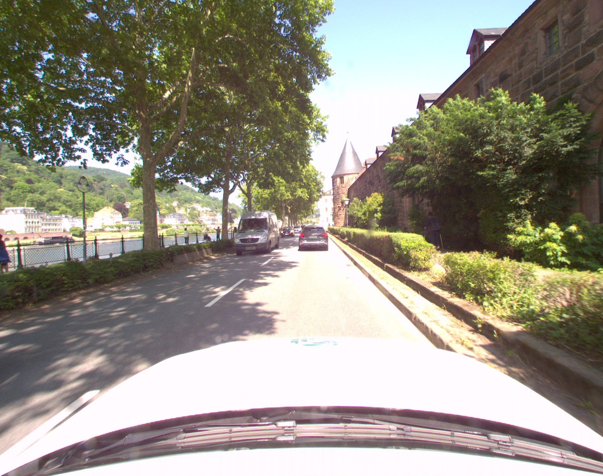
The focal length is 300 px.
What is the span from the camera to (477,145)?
30.9 ft

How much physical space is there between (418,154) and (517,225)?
4.60 m

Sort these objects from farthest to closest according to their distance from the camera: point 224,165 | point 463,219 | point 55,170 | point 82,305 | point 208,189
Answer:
point 208,189 > point 224,165 > point 55,170 > point 463,219 > point 82,305

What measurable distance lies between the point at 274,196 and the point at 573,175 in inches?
2109

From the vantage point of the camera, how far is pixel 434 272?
711cm

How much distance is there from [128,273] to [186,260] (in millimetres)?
4364

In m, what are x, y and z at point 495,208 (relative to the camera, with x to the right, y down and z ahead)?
(6.51, -0.98, 9.83)

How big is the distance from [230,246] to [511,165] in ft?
58.5

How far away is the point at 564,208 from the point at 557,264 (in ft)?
9.40

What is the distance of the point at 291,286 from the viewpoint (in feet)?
24.7

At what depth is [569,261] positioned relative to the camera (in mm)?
7559

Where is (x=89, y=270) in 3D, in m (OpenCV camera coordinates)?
(-5.87, 0.87, 8.53)

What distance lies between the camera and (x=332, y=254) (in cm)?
1537

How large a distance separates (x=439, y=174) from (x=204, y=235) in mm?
26727

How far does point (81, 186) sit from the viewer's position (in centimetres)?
1292

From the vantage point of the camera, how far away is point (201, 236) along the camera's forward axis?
112 ft

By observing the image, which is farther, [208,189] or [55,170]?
[208,189]

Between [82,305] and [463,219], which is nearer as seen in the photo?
[82,305]

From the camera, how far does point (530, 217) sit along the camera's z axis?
9.10 meters

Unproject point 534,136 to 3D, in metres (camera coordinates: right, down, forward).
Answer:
(7.20, -3.10, 8.90)

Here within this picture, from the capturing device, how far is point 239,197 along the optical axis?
63769mm

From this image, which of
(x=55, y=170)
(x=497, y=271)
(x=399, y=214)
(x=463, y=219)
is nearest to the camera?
(x=497, y=271)

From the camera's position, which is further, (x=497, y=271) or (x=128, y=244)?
(x=128, y=244)
